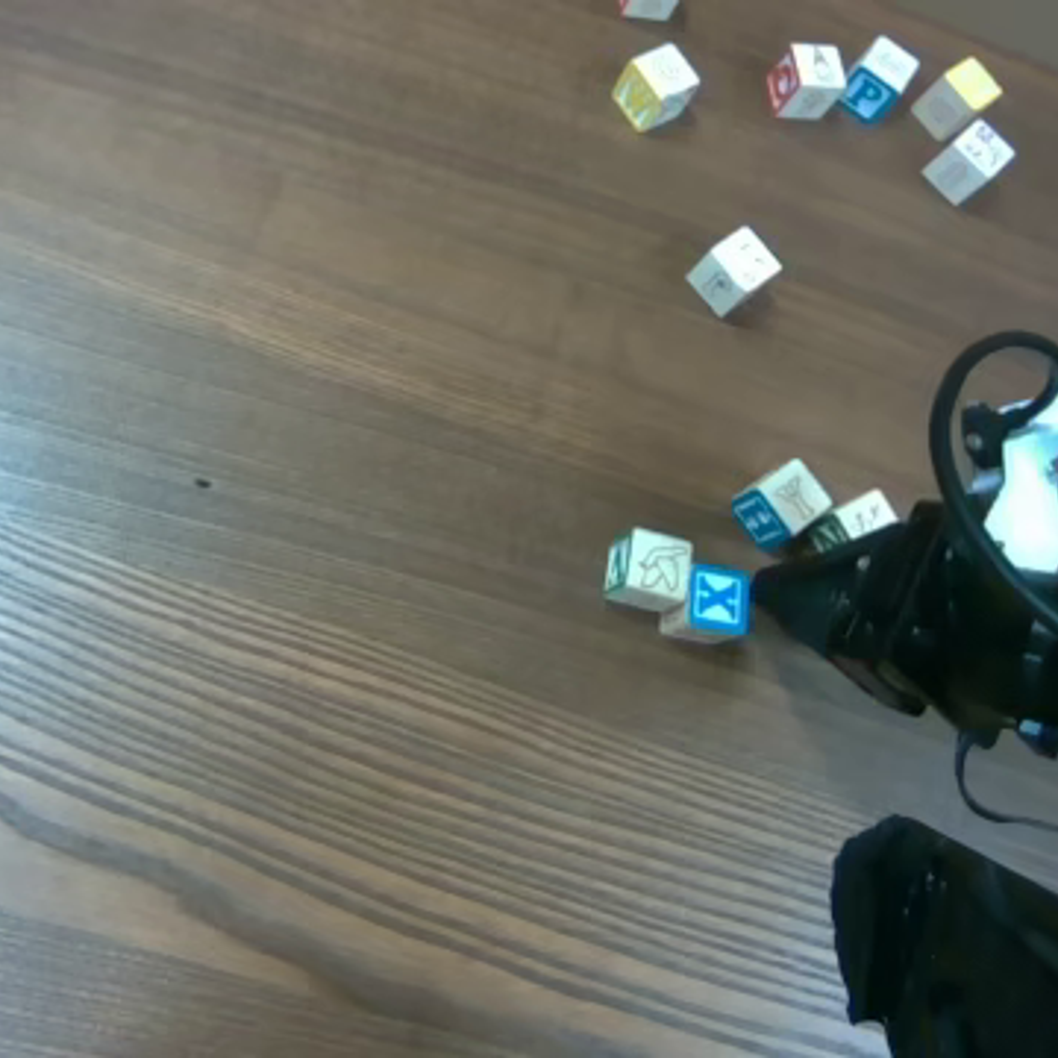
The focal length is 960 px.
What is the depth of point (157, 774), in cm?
40.6
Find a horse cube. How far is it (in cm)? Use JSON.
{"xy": [803, 77], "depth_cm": 54.6}
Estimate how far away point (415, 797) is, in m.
0.422
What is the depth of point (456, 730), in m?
0.434
